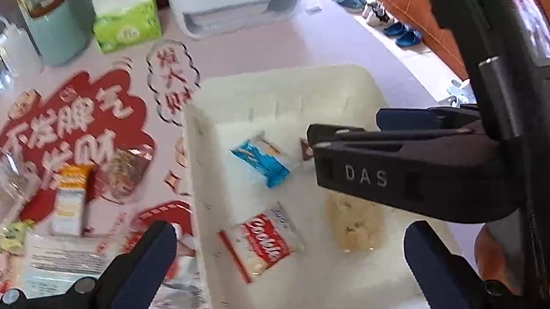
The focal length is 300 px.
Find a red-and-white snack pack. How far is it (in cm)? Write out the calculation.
Location: (260, 241)
Edge pixels: (250, 218), (275, 264)
Apparent size = sqrt((275 - 250)**2 + (264 - 218)**2) = 52 px
True size ~ 5.8 cm
Distance from the camera = focal length * true size / apparent size = 300 * 5.8 / 52 = 33.5 cm
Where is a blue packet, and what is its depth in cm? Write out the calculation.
Location: (263, 156)
Edge pixels: (254, 168), (275, 146)
Apparent size = sqrt((275 - 254)**2 + (168 - 146)**2) = 30 px
True size ~ 3.8 cm
Distance from the camera = focal length * true size / apparent size = 300 * 3.8 / 30 = 38.0 cm
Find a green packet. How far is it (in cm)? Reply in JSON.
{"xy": [136, 24], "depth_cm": 48.4}
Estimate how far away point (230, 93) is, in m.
0.37
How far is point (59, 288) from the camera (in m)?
0.23
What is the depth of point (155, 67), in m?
0.48
